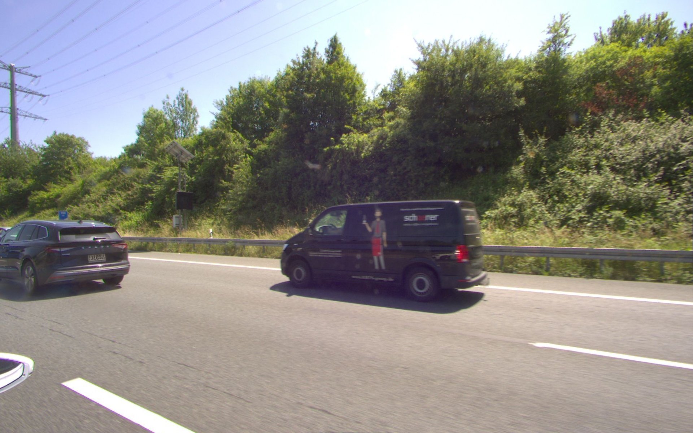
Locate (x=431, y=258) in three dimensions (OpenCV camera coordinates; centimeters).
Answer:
(160, 65, 668)

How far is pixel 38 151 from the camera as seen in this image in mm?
57265

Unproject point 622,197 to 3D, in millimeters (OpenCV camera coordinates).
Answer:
(10023, -893, 12885)

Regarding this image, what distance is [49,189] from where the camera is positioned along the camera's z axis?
47707 millimetres

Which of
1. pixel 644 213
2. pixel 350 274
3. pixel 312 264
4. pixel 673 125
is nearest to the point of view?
pixel 350 274

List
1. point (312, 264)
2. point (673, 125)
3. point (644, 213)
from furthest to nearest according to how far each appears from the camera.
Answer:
point (673, 125) → point (644, 213) → point (312, 264)

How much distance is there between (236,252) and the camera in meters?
17.8

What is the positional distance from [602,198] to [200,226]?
22.5 metres

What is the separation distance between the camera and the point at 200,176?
27989 millimetres

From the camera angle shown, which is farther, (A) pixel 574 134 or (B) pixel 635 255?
(A) pixel 574 134

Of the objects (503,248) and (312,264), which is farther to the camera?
(503,248)

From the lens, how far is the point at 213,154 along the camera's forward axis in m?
29.1

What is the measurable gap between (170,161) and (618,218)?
32.8 m

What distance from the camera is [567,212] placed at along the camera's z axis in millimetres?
13767

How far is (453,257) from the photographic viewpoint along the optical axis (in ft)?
21.3

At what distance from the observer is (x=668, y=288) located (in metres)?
8.35

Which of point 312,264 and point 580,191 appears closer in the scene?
point 312,264

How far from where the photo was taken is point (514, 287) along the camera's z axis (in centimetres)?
850

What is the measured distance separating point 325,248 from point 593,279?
305 inches

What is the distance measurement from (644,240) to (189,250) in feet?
67.1

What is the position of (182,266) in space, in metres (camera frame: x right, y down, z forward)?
(-6.04, 1.51, 13.00)

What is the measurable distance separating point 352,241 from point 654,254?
8.38m

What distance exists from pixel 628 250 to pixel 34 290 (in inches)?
577
